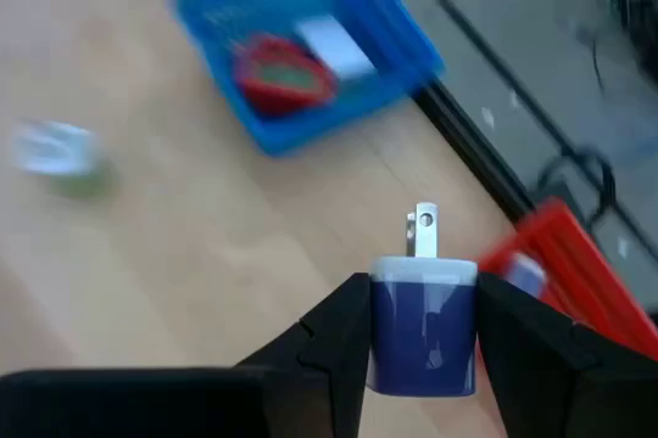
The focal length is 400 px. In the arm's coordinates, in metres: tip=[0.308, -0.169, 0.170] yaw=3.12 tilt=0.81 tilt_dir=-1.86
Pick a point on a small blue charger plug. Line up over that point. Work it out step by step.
Small blue charger plug: pixel (424, 319)
Spot straight below the gripper: (421, 287)
Error right in the picture ≈ -0.005 m
Error up in the picture ≈ -0.010 m
Picture right, in the arm's axes = (cos(yaw), sin(yaw)) = (cos(3.12), sin(3.12)) = (-1.000, 0.022)
Picture up, in the arm's axes = (-sin(yaw), cos(yaw)) = (-0.022, -1.000)
Move = error right · picture right + error up · picture up = -0.005 · (-1.000, 0.022) + (-0.010) · (-0.022, -1.000) = (0.005, 0.010) m
Target = tip + move = (0.308, -0.169) + (0.005, 0.010) = (0.313, -0.159) m
Length of the move = √(0.005² + 0.010²) = 0.011 m
Lined up before moving (within 0.02 m)? 0.011 < 0.02, so yes
